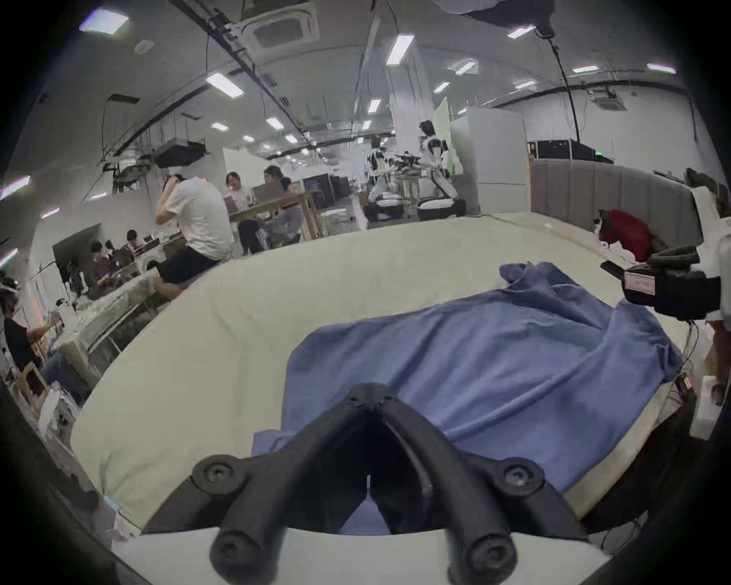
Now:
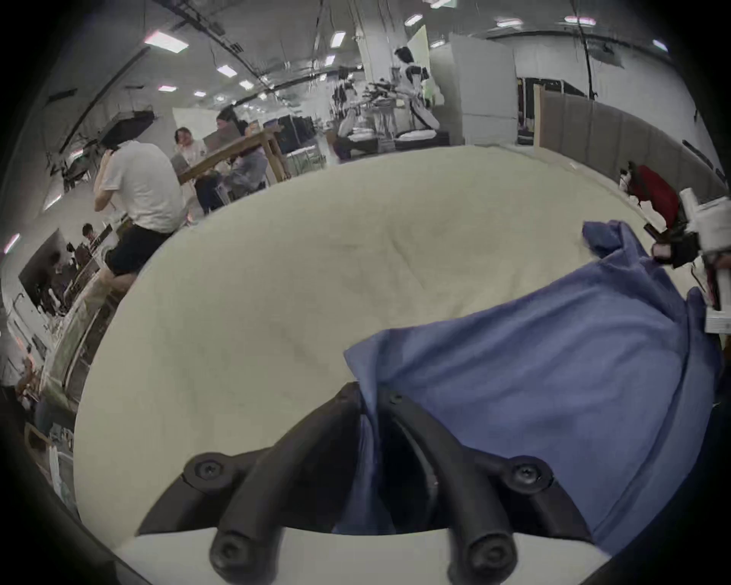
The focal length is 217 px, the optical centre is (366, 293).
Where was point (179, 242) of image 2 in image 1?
[230, 269]
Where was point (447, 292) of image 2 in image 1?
[387, 306]
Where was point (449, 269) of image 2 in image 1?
[394, 296]
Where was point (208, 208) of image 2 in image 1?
[247, 249]
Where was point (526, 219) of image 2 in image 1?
[464, 271]
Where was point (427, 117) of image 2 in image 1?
[446, 187]
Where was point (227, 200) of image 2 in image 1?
[264, 245]
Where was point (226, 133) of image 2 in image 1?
[272, 188]
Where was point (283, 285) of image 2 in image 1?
[307, 299]
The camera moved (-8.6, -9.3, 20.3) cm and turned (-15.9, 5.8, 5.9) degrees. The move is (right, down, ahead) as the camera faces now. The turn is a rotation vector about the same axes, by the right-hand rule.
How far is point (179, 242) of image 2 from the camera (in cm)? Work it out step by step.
Match in image 1: (230, 269)
Lens distortion: too large to triangulate
Depth by eye ≈ 58.4 cm
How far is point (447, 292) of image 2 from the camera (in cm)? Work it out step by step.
Match in image 1: (387, 306)
Lens distortion: small
Corrected for the turn = (387, 306) rotated by (15.9, -5.8, -5.9) degrees = (363, 244)
Shift in x = 363 - 447 = -84 px
Pixels from centre = 363 - 366 = -3 px
Depth = (focal length * move right - pixels from centre * move ahead) / shift = (217 * (-8.6) - (-3) * 20.3) / (-84) = (-1866.2 - (-60.9)) / (-84) = -1805.3 / (-84) = 21.5 cm
